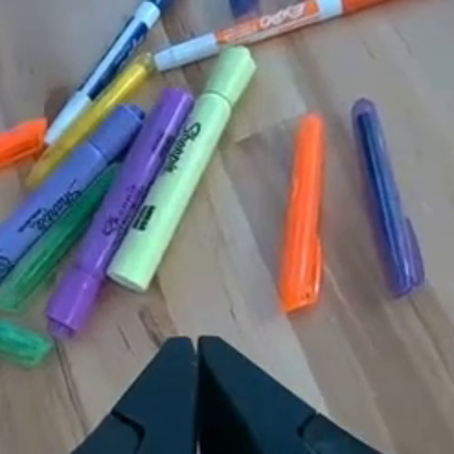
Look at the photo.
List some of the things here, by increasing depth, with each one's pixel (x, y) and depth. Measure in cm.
- purple highlighter: [396, 239], 22.8 cm
- orange marker: [302, 256], 23.4 cm
- green marker: [135, 265], 24.6 cm
- purple highlighter: [70, 306], 24.9 cm
- yellow marker: [136, 72], 29.2 cm

